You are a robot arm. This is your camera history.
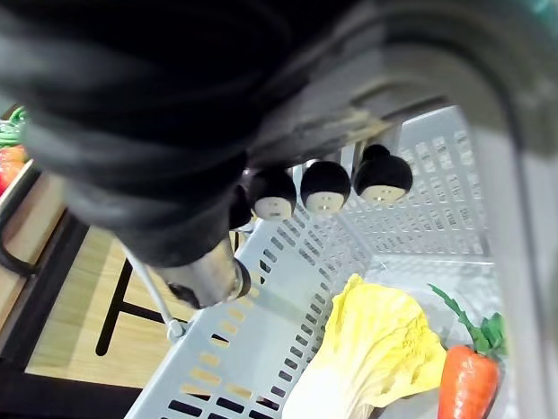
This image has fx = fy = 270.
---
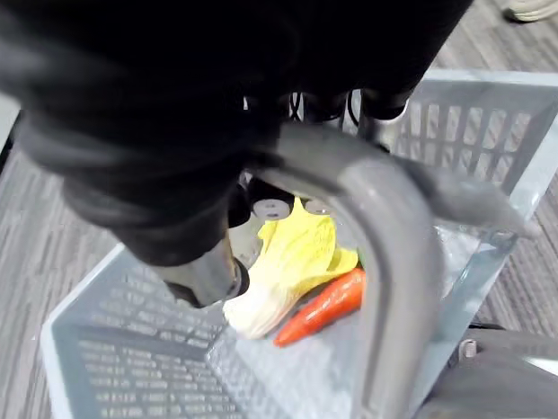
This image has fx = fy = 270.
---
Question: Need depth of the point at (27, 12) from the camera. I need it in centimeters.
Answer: 4 cm.

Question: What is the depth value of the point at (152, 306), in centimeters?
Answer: 32 cm.

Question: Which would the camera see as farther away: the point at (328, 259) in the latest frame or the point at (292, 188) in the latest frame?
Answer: The point at (328, 259) in the latest frame.

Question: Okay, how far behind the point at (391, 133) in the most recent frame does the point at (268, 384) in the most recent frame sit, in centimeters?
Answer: 21 cm.

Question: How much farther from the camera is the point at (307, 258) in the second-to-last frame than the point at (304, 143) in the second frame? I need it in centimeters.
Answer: 24 cm.

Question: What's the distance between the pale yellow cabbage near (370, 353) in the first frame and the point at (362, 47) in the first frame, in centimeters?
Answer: 26 cm.

